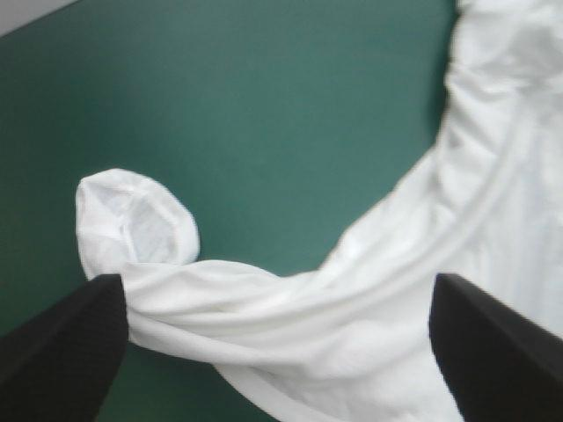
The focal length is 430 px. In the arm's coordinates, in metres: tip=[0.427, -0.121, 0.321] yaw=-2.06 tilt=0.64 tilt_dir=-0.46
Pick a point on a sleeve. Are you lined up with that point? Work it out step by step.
Sleeve: pixel (136, 225)
Going straight down, the gripper lands at: (287, 309)
Gap right in the picture: about -0.119 m
Gap up in the picture: about 0.069 m
Picture right, in the arm's axes = (cos(yaw), sin(yaw)) = (cos(-2.06), sin(-2.06)) = (-0.470, -0.883)
Picture up, in the arm's axes = (-sin(yaw), cos(yaw)) = (0.883, -0.470)
Move = gap right * picture right + gap up * picture up = -0.119 * (-0.470, -0.883) + 0.069 * (0.883, -0.470) = (0.117, 0.073) m
New position = tip + move = (0.427, -0.121) + (0.117, 0.073) = (0.544, -0.048) m
Distance to move = sqrt(0.117^2 + 0.073^2) = 0.138 m
Lined up (within 0.02 m)? 0.138 >= 0.02, so no
